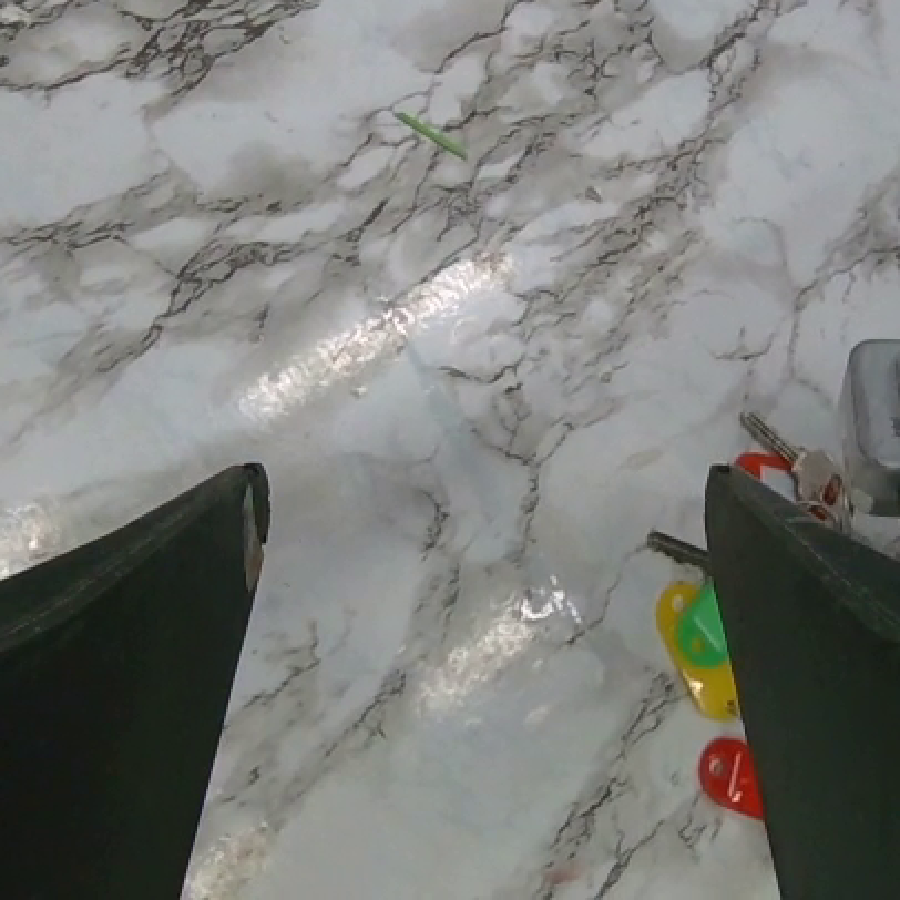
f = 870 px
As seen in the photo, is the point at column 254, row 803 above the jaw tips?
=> no
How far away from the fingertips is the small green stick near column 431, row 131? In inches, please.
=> 7.4 inches
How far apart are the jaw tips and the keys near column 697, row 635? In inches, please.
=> 7.1 inches
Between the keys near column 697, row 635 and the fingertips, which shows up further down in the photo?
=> the keys near column 697, row 635
